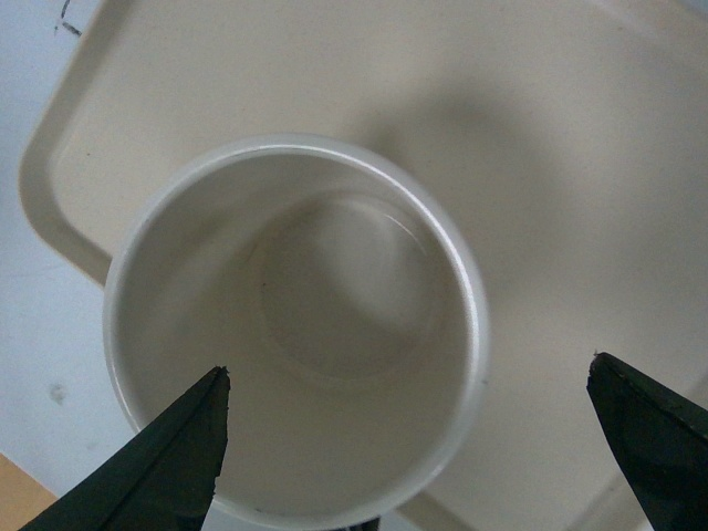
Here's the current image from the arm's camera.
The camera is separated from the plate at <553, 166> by 17 cm.
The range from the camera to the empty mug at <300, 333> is 19 cm.
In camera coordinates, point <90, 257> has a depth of 20 cm.
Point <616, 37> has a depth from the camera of 17 cm.
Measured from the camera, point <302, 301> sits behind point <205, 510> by 10 cm.
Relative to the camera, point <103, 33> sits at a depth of 19 cm.
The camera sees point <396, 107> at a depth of 18 cm.
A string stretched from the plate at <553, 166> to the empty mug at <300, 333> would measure 12 cm.
